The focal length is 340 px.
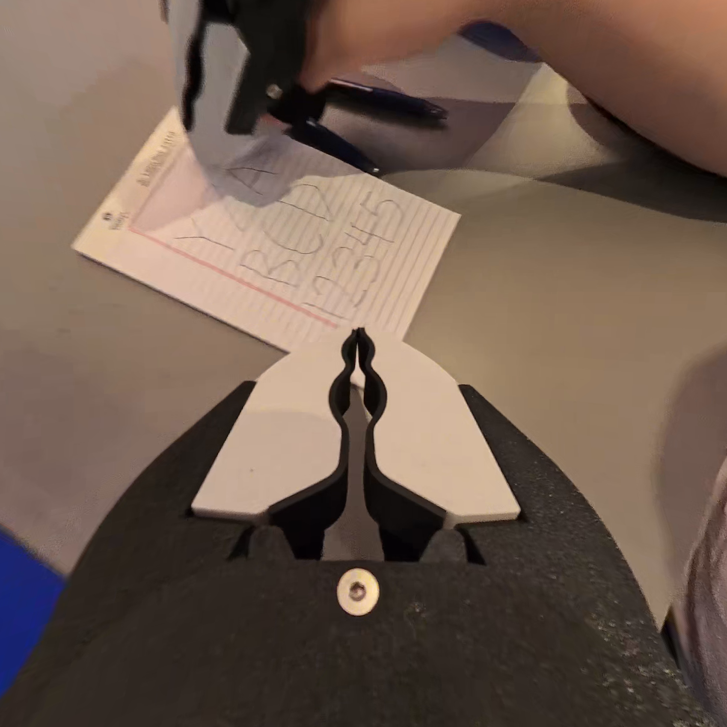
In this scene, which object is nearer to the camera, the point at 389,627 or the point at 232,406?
the point at 389,627

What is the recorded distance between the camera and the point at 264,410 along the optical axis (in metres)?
0.087

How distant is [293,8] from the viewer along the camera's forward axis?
11.6 centimetres

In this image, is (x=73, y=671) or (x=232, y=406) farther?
(x=232, y=406)

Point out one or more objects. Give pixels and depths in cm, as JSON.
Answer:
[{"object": "pen", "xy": [333, 148], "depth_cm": 22.1}, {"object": "white lined notepad", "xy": [306, 250], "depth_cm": 21.2}, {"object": "grey table", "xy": [62, 339], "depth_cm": 19.7}]

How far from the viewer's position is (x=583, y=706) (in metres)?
0.042

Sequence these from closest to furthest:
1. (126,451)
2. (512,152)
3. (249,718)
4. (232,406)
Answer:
(249,718), (232,406), (126,451), (512,152)

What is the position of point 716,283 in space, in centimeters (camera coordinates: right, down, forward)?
(22.8, -5.2, 22.2)

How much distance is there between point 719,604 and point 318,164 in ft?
1.285

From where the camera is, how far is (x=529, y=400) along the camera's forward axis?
0.204 meters

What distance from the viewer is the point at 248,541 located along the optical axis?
6.0 centimetres

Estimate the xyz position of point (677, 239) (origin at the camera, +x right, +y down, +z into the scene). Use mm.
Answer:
(208, -83, 226)

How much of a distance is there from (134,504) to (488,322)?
0.195 metres

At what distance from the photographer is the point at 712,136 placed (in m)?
0.184

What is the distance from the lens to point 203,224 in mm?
212

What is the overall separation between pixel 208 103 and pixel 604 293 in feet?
0.818

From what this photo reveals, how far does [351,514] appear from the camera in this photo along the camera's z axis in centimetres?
18.9

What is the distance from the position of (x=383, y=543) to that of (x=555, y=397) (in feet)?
0.422
